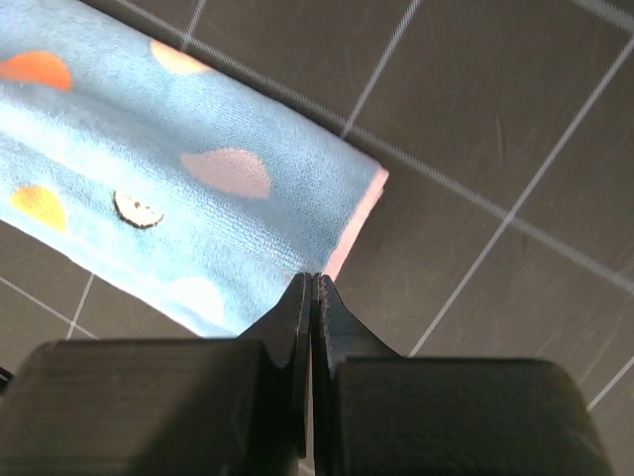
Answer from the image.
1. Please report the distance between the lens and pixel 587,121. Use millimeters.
Close to 200 mm.
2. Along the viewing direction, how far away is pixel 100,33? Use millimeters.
Roughly 226 mm from the viewpoint.
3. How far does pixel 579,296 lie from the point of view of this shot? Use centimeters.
Close to 21.7 cm.
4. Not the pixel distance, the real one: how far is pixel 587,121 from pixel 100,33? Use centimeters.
That's roughly 27.6 cm.
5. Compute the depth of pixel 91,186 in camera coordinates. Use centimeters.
Somewhere near 23.8 cm.
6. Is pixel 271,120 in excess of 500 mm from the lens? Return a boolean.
False
